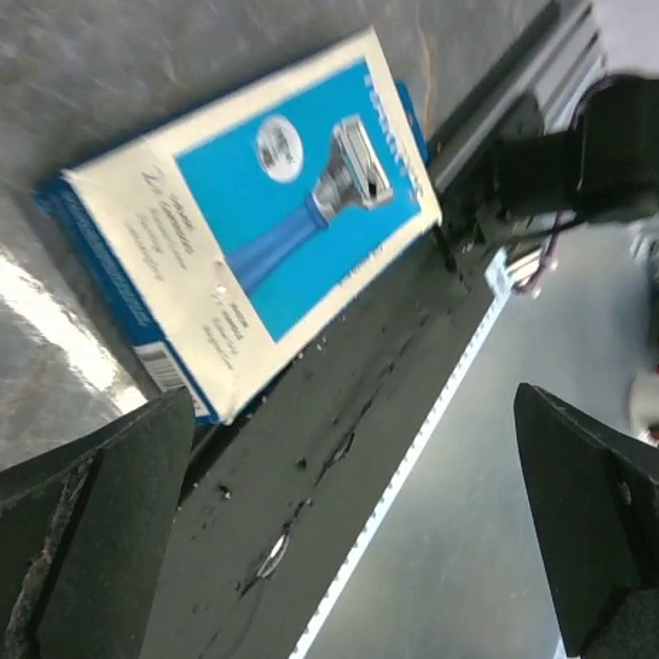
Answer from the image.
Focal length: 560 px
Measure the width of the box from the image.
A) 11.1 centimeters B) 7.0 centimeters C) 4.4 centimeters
A
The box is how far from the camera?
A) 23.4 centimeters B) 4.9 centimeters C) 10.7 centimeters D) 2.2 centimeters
A
